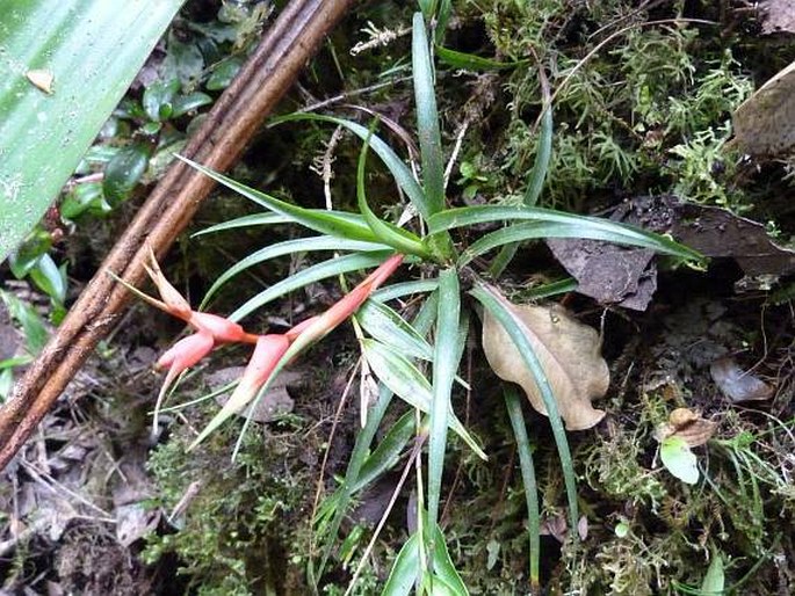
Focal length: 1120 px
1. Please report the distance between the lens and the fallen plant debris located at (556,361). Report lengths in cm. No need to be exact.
around 56cm
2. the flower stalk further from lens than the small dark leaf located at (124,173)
nope
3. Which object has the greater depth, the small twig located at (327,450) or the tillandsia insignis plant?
the small twig
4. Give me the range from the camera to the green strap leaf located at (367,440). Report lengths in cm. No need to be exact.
around 54cm
